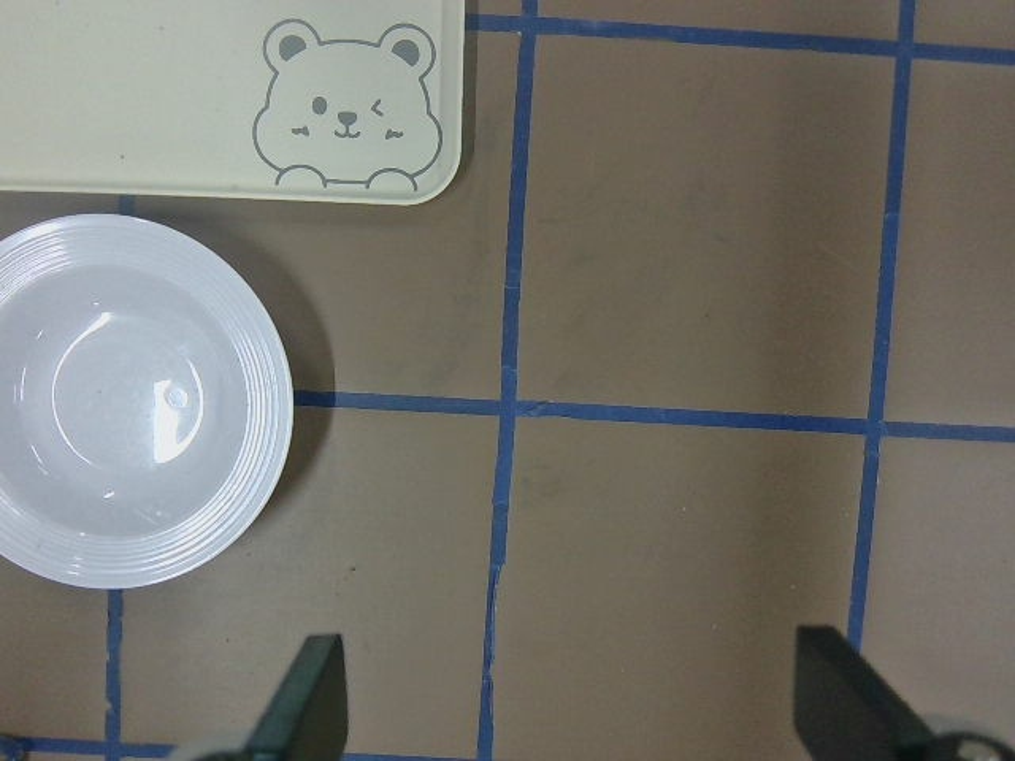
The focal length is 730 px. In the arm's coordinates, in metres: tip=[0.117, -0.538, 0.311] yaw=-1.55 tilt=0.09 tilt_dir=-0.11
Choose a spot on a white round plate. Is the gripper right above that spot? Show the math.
White round plate: at (146, 384)
Where the gripper would land: (527, 466)
Gap right in the image ≈ -0.239 m
Gap up in the image ≈ 0.059 m
Image right, in the arm's axes = (cos(yaw), sin(yaw)) = (cos(-1.55), sin(-1.55)) = (0.021, -1.000)
Image up, in the arm's axes = (-sin(yaw), cos(yaw)) = (1.000, 0.021)
Move = gap right * image right + gap up * image up = -0.239 * (0.021, -1.000) + 0.059 * (1.000, 0.021) = (0.054, 0.240) m
New position = tip + move = (0.117, -0.538) + (0.054, 0.240) = (0.171, -0.298) m
Length of the move = sqrt(0.054^2 + 0.240^2) = 0.246 m
Lined up (within 0.02 m)? 0.246 >= 0.02, so no
